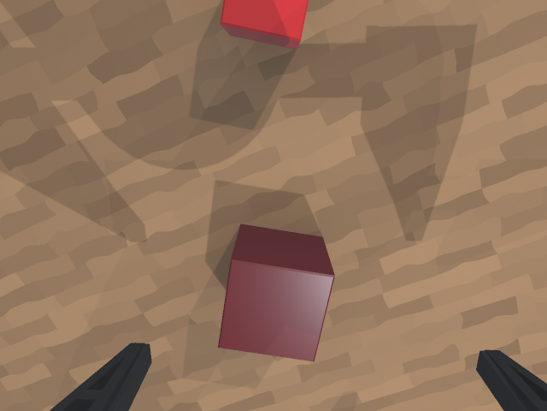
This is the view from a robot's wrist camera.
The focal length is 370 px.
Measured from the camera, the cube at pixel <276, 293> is 13.0 cm away.
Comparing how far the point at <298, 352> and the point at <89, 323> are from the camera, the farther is the point at <89, 323>.
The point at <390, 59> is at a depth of 14.2 cm.
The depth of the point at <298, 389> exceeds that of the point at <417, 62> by 4.7 cm.
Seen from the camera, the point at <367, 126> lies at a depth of 14.9 cm.
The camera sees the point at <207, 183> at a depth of 15.7 cm.
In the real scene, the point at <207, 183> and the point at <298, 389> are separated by 11.6 cm, point to point.
